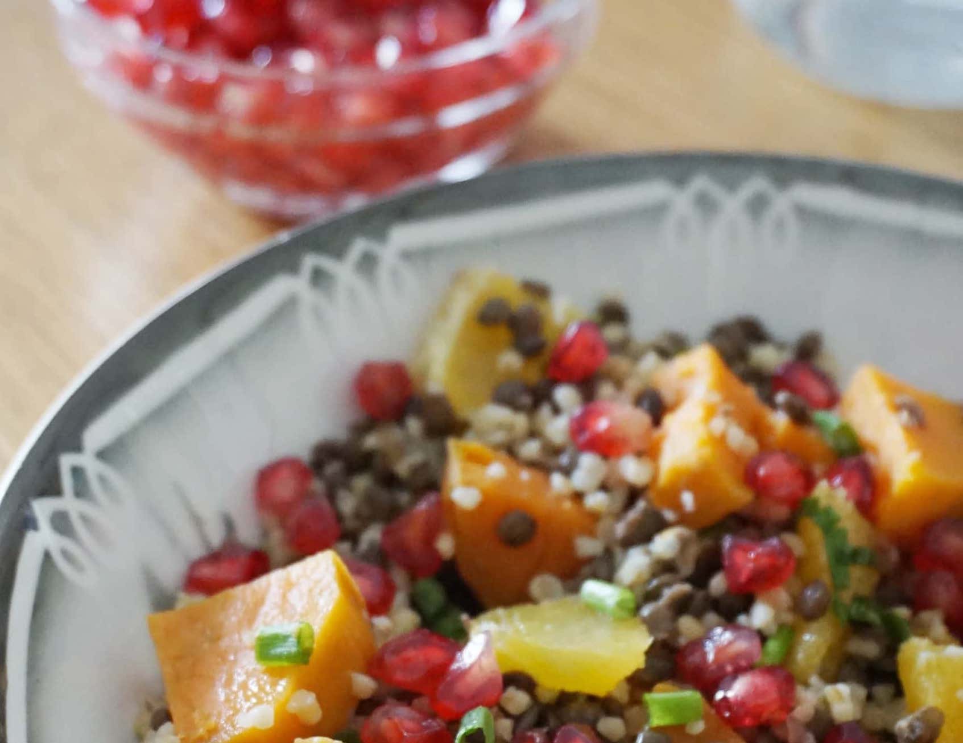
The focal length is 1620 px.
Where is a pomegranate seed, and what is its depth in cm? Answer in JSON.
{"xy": [414, 661], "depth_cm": 19.0}
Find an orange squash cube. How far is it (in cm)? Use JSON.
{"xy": [500, 503], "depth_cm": 20.9}
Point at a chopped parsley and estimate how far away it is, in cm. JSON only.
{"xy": [842, 572], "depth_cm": 20.4}
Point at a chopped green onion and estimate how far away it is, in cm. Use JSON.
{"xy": [673, 708], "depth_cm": 18.6}
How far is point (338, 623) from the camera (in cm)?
18.8
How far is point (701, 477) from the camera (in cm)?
20.6
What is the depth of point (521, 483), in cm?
21.1
